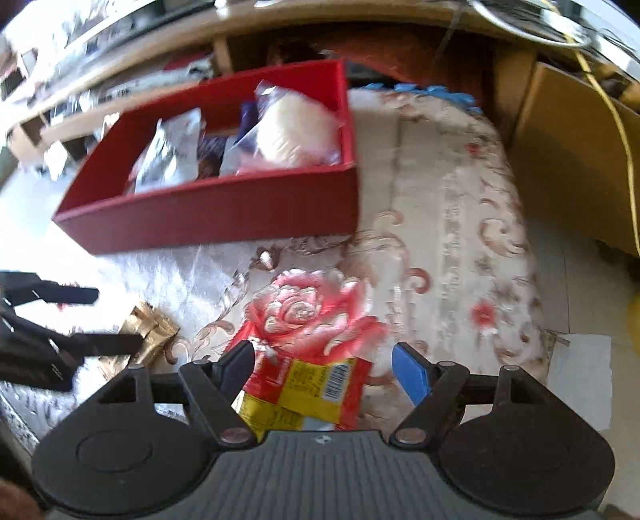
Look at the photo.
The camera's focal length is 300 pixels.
<question>Has the red-yellow packet at <312, 388> got more than 0.29 meters of space between it and the camera? Answer yes or no.</question>
<answer>no</answer>
<question>From the camera, how far is the spot at <110, 213> (metres)?</question>
<answer>0.193</answer>
<question>Let me know the depth of the spot at <117, 328>. Use metres.</question>
<answer>0.214</answer>
<question>Guess how far the spot at <473, 234> is from the lens. Use metres.</question>
<answer>0.215</answer>
<question>Which is closest to the camera between the spot at <330, 154> and the spot at <293, 49>?</question>
<answer>spot at <330, 154></answer>
<question>How far from the camera would you say the spot at <506, 216> is (metres)?</question>
<answer>0.218</answer>
<question>How far is the spot at <135, 201> from me, looking through this camera (metres)?</question>
<answer>0.185</answer>
<question>Could you work out the distance between the spot at <293, 49> and the spot at <110, 213> (metres)?</question>
<answer>0.351</answer>
